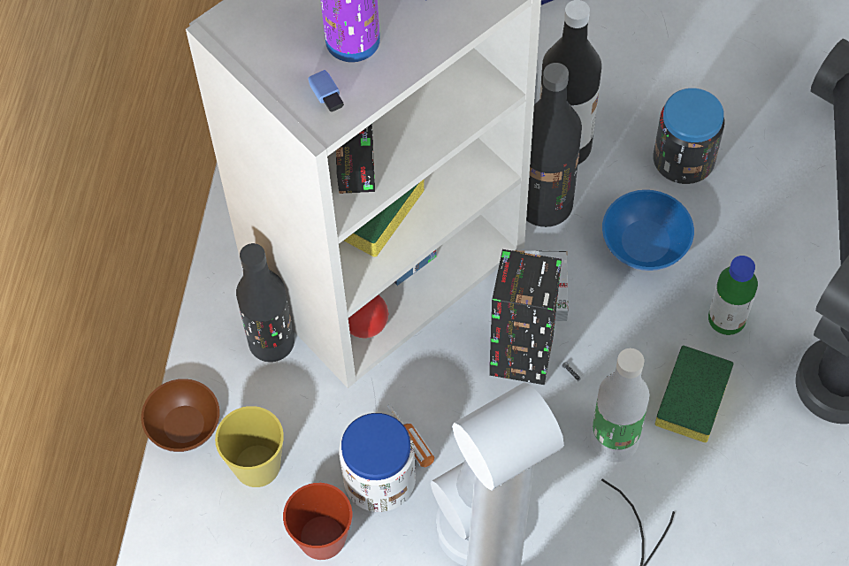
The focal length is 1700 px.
**Question:** Depth reading at the bottle at x=553, y=151? No need to be exact.
**Answer:** 7 feet.

**Question:** What's the distance from my viewpoint to the box at x=523, y=316? No need to be exact.
**Answer:** 7 feet.

**Question:** Please report the distance between the lens and the bowl at x=180, y=415. No need to be exact.
**Answer:** 7 feet.

**Question:** Tell me how far into the scene the sponge at x=693, y=393 sits, measured from the camera. No need to be exact.
**Answer:** 7 feet.

**Question:** Please report how much more distance separates the camera from pixel x=183, y=67 than from pixel x=571, y=149. No need to be exact.
**Answer:** 2 feet.

**Question:** depth from camera for pixel x=279, y=341
No need to be exact.
**Answer:** 7 feet.

